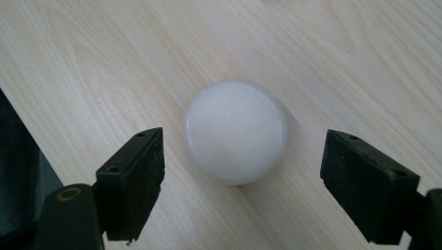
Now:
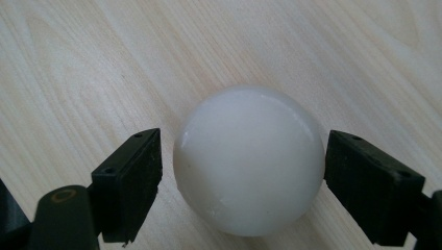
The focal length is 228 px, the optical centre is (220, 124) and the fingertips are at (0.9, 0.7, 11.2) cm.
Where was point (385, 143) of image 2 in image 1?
[343, 128]
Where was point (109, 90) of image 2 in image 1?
[133, 92]
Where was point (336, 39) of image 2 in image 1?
[296, 50]
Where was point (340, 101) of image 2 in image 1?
[303, 94]
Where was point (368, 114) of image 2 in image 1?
[325, 102]
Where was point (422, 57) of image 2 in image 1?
[359, 61]
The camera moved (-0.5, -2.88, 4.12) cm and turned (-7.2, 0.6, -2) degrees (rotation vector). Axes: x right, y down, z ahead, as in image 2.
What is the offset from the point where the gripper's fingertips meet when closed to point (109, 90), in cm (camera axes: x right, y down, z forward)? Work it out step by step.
In image 1: (133, 92)
Lens distortion: small
With the camera's turn undone = (133, 92) rotated by (7.2, -0.6, 2) degrees = (130, 59)
Parallax in y = 59 - 90 = -31 px
Pixels from centre = 59 - 124 = -65 px
Depth = (focal length * move down - pixels from centre * move ahead) / parallax = (228 * (-2.88) - (-65) * 4.12) / (-31) = (-656.64 - (-267.8)) / (-31) = -388.84 / (-31) = 12.5 cm
Right of the camera = (x - centre x) * depth / focal length = (109 - 220) * 12.5 / 228 = -6.1 cm
Down from the camera = (y - centre y) * depth / focal length = (90 - 124) * 12.5 / 228 = -1.9 cm
Offset = (right, down, depth) - fingertips = (-6.1, -1.9, 12.5) - (0.9, 0.7, 11.2) = (-7.0, -2.6, 1.3) cm
Between the fingers? no
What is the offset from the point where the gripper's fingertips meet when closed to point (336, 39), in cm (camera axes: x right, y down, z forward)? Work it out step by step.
In image 1: (296, 50)
Lens distortion: small
With the camera's turn undone = (296, 50) rotated by (7.2, -0.6, 2) degrees = (300, 20)
Parallax in x = 300 - 336 = -36 px
Pixels from centre = 300 - 220 = 80 px
Depth = (focal length * move right - pixels from centre * move ahead) / parallax = (228 * (-0.5) - 80 * 4.12) / (-36) = (-114 - 329.6) / (-36) = -443.6 / (-36) = 12.3 cm
Right of the camera = (x - centre x) * depth / focal length = (336 - 220) * 12.3 / 228 = 6.3 cm
Down from the camera = (y - centre y) * depth / focal length = (39 - 124) * 12.3 / 228 = -4.6 cm
Offset = (right, down, depth) - fingertips = (6.3, -4.6, 12.3) - (0.9, 0.7, 11.2) = (5.4, -5.3, 1.1) cm
Between the fingers? no
